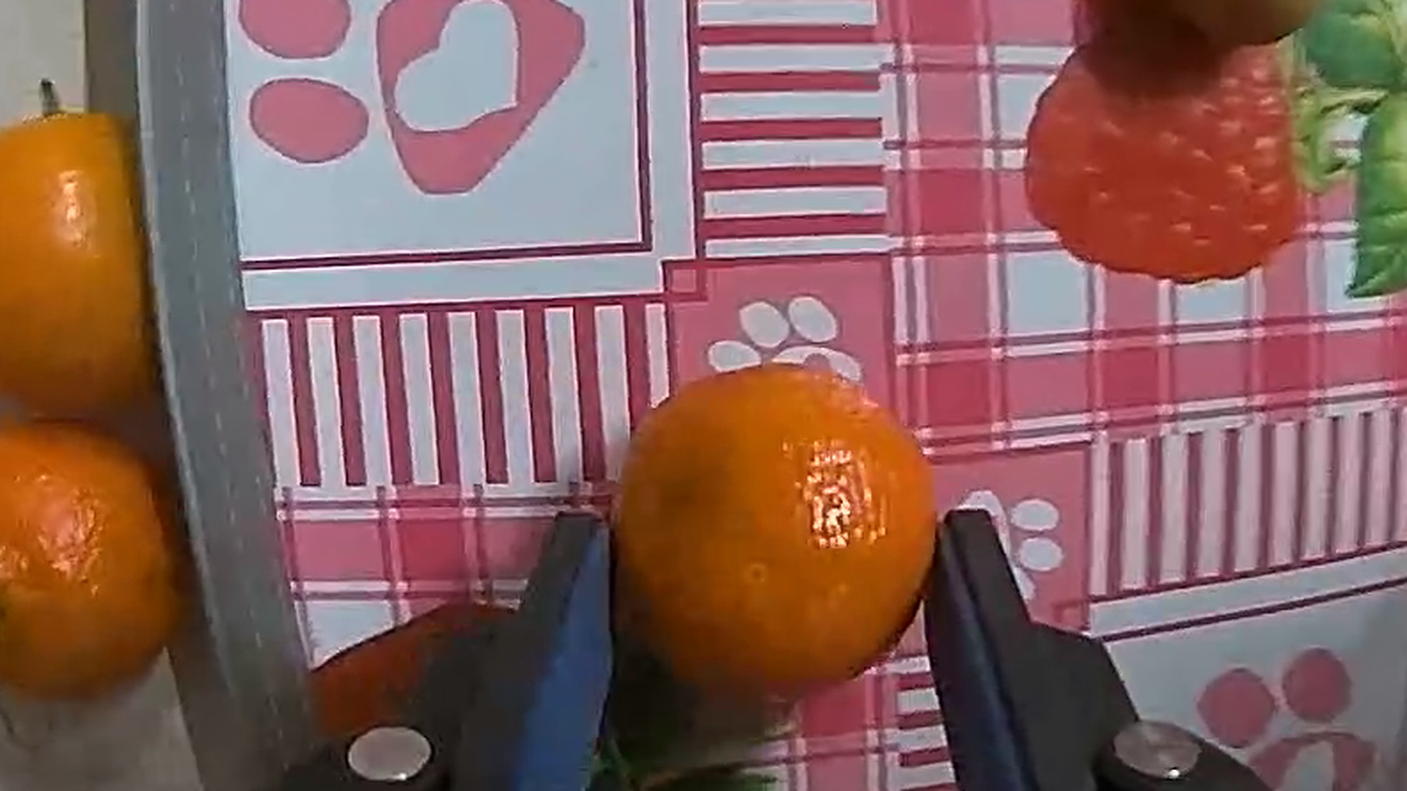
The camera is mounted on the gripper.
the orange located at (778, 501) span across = 1.4 inches
